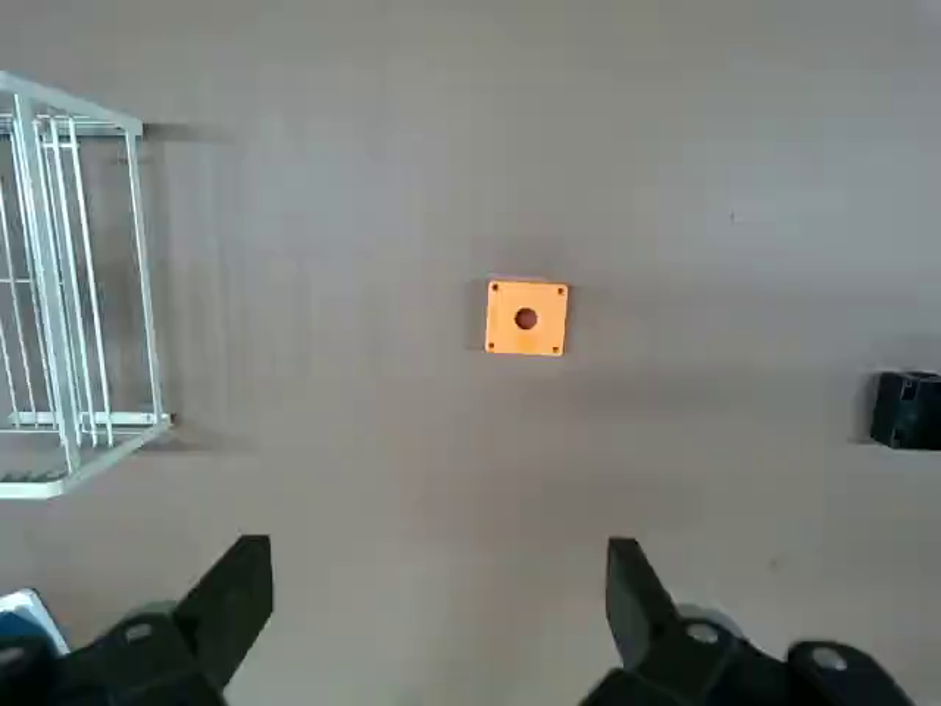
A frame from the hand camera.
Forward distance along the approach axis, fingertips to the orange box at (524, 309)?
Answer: Roughly 42.1cm.
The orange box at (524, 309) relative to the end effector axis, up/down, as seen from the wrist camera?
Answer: Up by 4.9cm.
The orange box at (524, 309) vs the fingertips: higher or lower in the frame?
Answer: Higher.
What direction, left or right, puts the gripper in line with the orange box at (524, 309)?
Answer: Right.
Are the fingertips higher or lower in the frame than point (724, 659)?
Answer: Higher.
